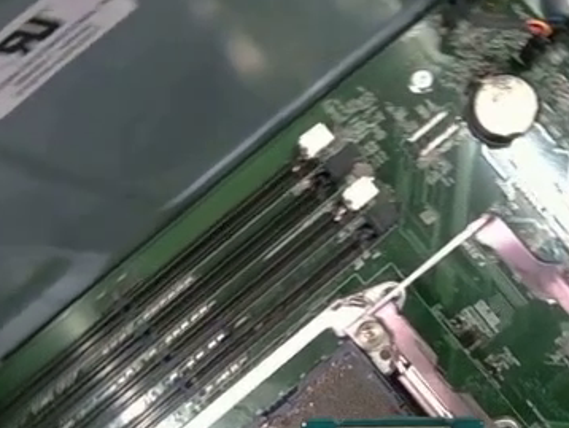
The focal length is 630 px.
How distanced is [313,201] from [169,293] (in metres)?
0.05

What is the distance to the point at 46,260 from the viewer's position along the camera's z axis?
173 millimetres

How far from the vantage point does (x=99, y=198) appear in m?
0.16

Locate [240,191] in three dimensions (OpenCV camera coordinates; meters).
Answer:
(-0.014, -0.007, 0.205)

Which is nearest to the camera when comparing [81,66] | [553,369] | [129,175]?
[81,66]

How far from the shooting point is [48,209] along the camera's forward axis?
0.15 m

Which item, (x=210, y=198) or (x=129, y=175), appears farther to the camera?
(x=210, y=198)

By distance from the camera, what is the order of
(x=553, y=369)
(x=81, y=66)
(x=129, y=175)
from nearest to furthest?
1. (x=81, y=66)
2. (x=129, y=175)
3. (x=553, y=369)

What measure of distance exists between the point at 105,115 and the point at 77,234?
0.05 metres

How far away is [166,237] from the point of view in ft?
0.68

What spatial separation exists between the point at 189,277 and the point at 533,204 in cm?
11.2

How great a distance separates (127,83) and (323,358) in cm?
10.7

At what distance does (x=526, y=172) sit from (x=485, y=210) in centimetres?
1.8

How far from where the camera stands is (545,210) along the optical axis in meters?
0.19

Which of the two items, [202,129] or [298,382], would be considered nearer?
[202,129]

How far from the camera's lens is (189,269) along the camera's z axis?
203 millimetres

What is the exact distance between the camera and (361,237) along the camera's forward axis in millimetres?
193

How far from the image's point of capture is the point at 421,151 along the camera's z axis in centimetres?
20.1

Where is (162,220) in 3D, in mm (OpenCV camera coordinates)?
(-38, 2, 204)

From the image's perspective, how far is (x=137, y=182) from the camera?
0.555 ft

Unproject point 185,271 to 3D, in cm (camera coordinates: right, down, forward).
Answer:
(-3.1, 1.8, 20.3)

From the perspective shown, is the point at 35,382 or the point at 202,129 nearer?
the point at 202,129
